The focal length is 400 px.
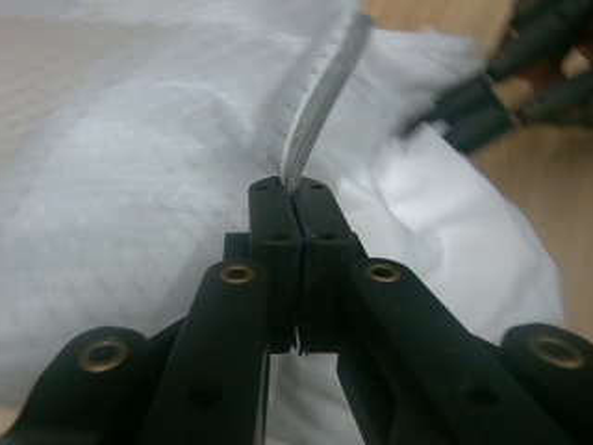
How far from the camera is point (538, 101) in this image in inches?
7.22

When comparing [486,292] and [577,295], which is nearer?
[486,292]

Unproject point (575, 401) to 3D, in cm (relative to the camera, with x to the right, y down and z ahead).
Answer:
(3.4, 2.2, 5.3)

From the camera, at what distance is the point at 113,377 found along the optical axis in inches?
2.08

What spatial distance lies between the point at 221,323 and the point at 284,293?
0.023 meters

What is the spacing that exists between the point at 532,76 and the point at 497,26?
0.149 metres

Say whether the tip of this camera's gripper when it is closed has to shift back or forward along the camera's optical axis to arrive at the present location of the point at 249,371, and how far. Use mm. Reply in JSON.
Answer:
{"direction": "back", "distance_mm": 54}

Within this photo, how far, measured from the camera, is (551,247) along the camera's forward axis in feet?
0.788

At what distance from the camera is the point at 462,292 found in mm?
193

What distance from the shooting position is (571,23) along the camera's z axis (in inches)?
6.47

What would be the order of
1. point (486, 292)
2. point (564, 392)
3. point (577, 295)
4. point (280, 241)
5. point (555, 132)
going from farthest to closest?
point (555, 132) > point (577, 295) > point (486, 292) > point (280, 241) > point (564, 392)

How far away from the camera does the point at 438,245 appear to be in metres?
0.199

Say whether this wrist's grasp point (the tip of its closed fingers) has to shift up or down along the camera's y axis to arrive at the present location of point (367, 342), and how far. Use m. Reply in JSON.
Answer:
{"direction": "down", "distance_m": 0.024}

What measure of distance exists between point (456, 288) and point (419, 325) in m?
0.142

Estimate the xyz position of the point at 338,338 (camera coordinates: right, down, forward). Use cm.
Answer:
(0.8, 2.4, 8.4)

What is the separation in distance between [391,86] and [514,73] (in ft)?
0.213

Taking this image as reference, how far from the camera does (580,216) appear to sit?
0.253 meters

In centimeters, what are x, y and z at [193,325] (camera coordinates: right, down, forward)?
(-1.6, 1.6, 6.2)

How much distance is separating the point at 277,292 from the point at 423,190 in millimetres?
145

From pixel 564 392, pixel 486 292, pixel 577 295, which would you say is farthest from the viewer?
pixel 577 295

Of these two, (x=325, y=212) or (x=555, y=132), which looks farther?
(x=555, y=132)

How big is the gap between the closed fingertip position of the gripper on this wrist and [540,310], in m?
0.165

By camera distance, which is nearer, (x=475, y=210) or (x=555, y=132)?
(x=475, y=210)

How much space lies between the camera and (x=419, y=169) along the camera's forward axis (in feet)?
0.691

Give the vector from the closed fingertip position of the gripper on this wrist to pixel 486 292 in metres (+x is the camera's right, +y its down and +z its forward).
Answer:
(0.093, 0.037, 0.087)

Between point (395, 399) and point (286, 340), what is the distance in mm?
30

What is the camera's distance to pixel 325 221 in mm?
90
